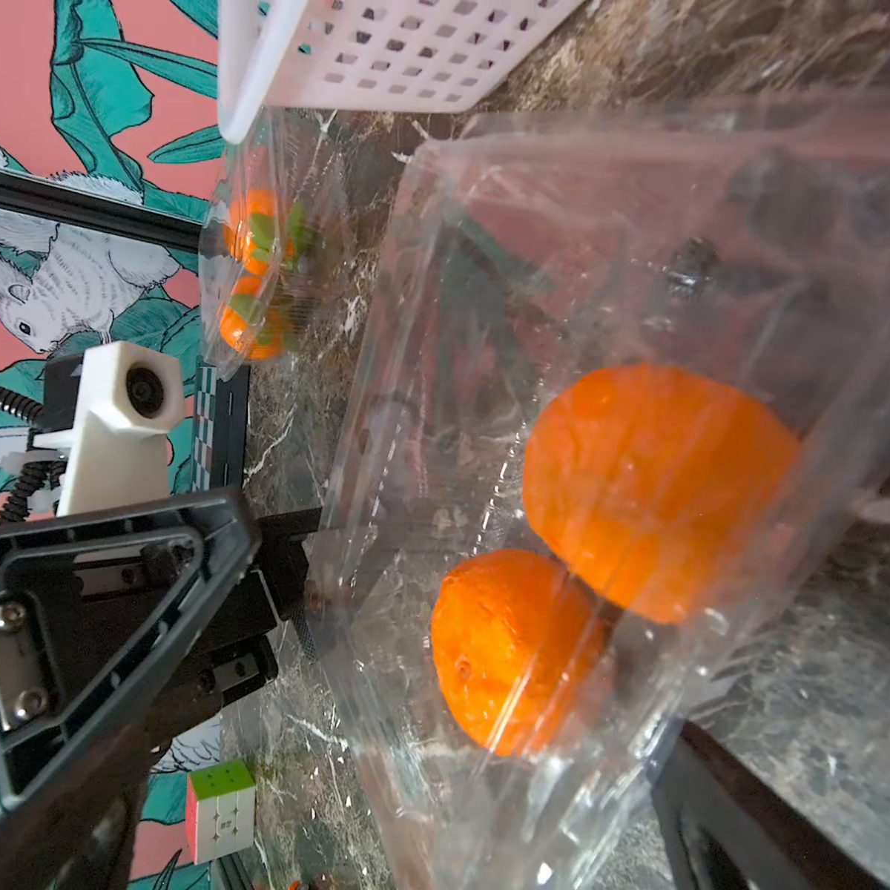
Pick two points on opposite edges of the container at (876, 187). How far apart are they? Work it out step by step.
True span ≈ 34.4 cm
Edge pixels: (344, 733), (813, 94)
Span in pixels = sqrt((813 - 344)^2 + (733 - 94)^2) = 793 px
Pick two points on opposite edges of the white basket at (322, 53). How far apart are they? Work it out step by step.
True span ≈ 11.9 cm
Edge pixels: (219, 71), (509, 71)
Span in pixels = 509 - 219 = 290 px
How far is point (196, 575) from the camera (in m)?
0.12
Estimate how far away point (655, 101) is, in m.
0.16
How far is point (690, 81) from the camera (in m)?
0.15
